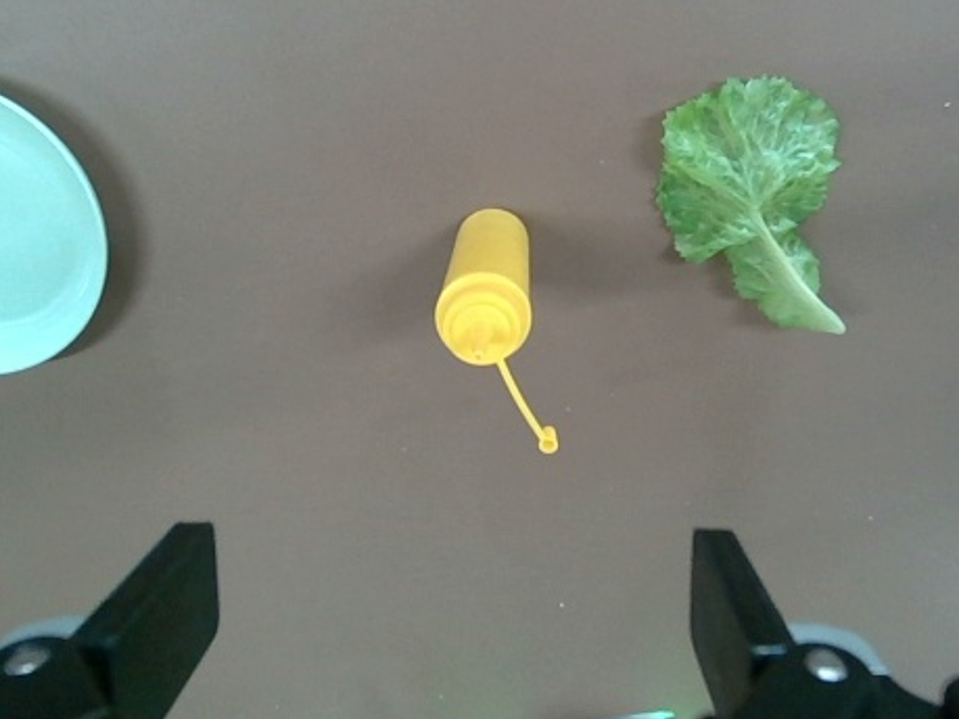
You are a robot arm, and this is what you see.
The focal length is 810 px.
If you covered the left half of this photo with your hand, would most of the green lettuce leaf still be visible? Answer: yes
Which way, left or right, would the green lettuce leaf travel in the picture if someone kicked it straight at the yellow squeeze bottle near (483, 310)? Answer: left
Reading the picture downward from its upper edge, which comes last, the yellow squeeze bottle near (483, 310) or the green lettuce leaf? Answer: the yellow squeeze bottle
